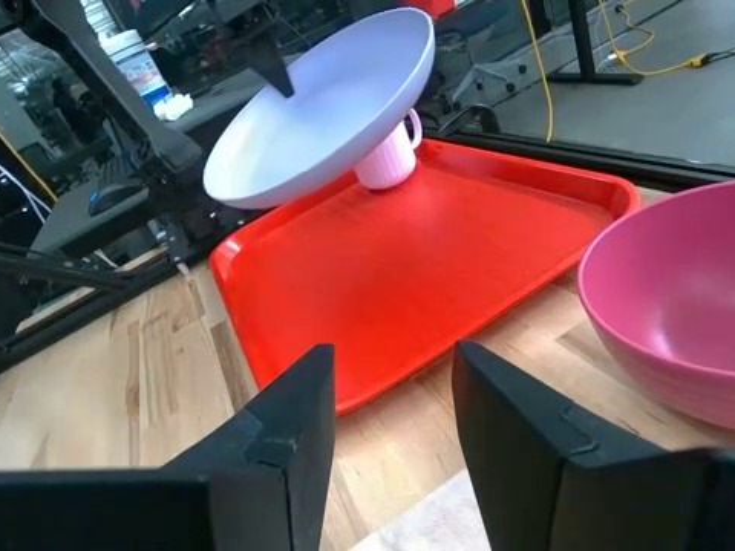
Please compute the straight-line distance between point column 720, row 117 and point column 513, row 478. Report lengths in inches.
Answer: 121.5
Depth reading at point column 720, row 117 (inches)?
Answer: 98.7
Need depth of point column 694, row 234 from the camera. Report lengths in inches.
Answer: 11.9
Estimate how far point column 588, row 121 lies from point column 555, row 114 in the physical scene. Report lengths in inches.
Answer: 13.2
Which has the lower depth value, point column 513, row 478 or point column 555, row 114?
Answer: point column 513, row 478
From this vantage point, how far off is point column 588, row 121 (inches)?
Answer: 118.3
